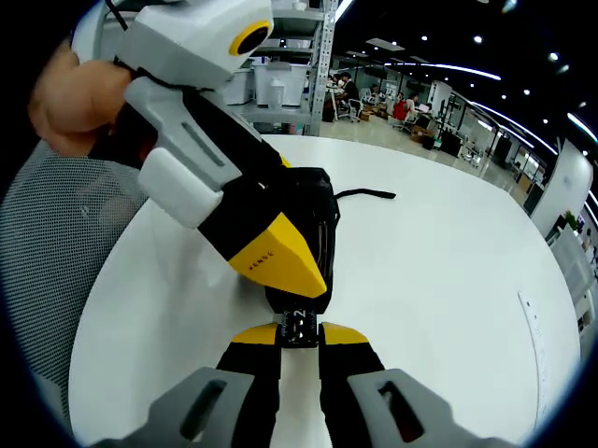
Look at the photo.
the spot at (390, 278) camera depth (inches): 6.7
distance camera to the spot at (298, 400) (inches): 3.7
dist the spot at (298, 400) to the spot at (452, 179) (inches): 21.8
